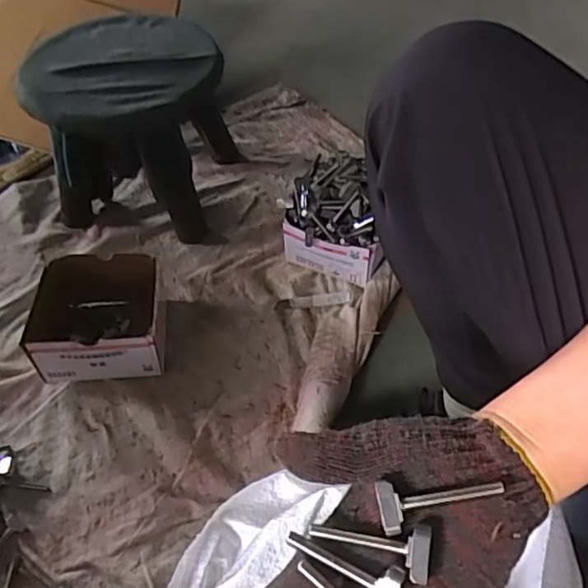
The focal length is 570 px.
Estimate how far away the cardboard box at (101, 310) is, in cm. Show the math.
Opposite edges: (20, 339), (165, 338)
Real span ≈ 18.2 cm
Span in pixels = √((165 − 20)² + (339 − 338)²) = 145 px
Distance from the camera = focal length × real span ÷ span in pixels = 570 × 18.2 ÷ 145 = 71.5 cm
